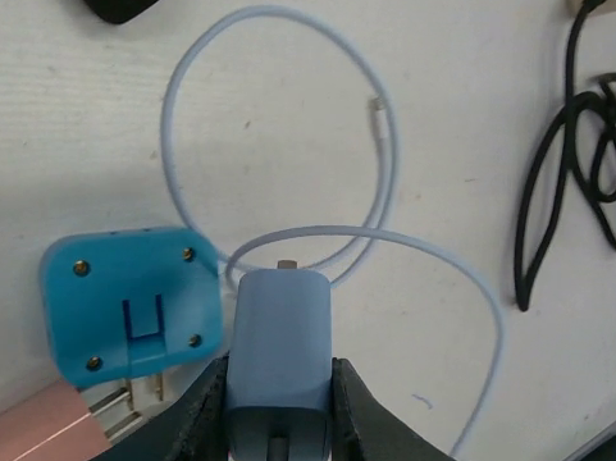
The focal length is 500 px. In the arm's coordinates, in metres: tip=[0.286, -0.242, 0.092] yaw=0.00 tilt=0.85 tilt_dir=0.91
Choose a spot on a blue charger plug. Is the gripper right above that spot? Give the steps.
Blue charger plug: pixel (281, 324)
Where the gripper would land: (197, 314)
Error right in the picture ≈ -0.007 m (as if seen from straight overhead; perspective puts the point's pixel right of the landing spot)
Error up in the picture ≈ 0.016 m
Picture right, in the arm's axes = (cos(yaw), sin(yaw)) = (cos(0.00), sin(0.00)) = (1.000, 0.000)
Picture up, in the arm's axes = (-sin(yaw), cos(yaw)) = (0.000, 1.000)
Move = error right × picture right + error up × picture up = -0.007 × (1.000, 0.000) + 0.016 × (0.000, 1.000) = (-0.007, 0.016) m
New position = tip + move = (0.286, -0.242) + (-0.007, 0.016) = (0.279, -0.226) m
Distance to move = √((-0.007)² + 0.016²) = 0.017 m
Lined up (within 0.02 m)? 0.017 < 0.02, so yes
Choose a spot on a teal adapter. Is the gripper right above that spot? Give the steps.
Teal adapter: pixel (132, 310)
Where the gripper would land: (197, 314)
Error right in the picture ≈ -0.025 m
Error up in the picture ≈ 0.005 m
Picture right, in the arm's axes = (cos(yaw), sin(yaw)) = (cos(0.00), sin(0.00)) = (1.000, 0.000)
Picture up, in the arm's axes = (-sin(yaw), cos(yaw)) = (0.000, 1.000)
Move = error right × picture right + error up × picture up = -0.025 × (1.000, 0.000) + 0.005 × (0.000, 1.000) = (-0.025, 0.005) m
New position = tip + move = (0.286, -0.242) + (-0.025, 0.005) = (0.261, -0.237) m
Distance to move = √((-0.025)² + 0.005²) = 0.025 m
Lined up (within 0.02 m)? 0.025 ≥ 0.02, so no
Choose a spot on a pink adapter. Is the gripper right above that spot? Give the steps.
Pink adapter: pixel (23, 438)
Where the gripper would land: (197, 314)
Error right in the picture ≈ -0.066 m
Error up in the picture ≈ -0.031 m
Picture right, in the arm's axes = (cos(yaw), sin(yaw)) = (cos(0.00), sin(0.00)) = (1.000, 0.000)
Picture up, in the arm's axes = (-sin(yaw), cos(yaw)) = (0.000, 1.000)
Move = error right × picture right + error up × picture up = -0.066 × (1.000, 0.000) + (-0.031) × (0.000, 1.000) = (-0.066, -0.031) m
New position = tip + move = (0.286, -0.242) + (-0.066, -0.031) = (0.220, -0.273) m
Distance to move = √((-0.066)² + (-0.031)²) = 0.073 m
Lined up (within 0.02 m)? 0.073 ≥ 0.02, so no
